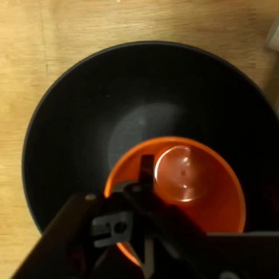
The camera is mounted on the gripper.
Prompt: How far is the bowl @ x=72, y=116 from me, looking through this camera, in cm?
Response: Its depth is about 21.2 cm.

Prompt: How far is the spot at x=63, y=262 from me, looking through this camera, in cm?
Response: Its depth is about 8.3 cm.

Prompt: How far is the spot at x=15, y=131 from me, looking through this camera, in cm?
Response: Its depth is about 26.3 cm.

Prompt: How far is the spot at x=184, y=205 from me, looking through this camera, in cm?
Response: Its depth is about 21.4 cm.

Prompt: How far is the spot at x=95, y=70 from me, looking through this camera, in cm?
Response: Its depth is about 18.8 cm.

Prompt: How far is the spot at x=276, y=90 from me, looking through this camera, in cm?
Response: Its depth is about 21.3 cm.

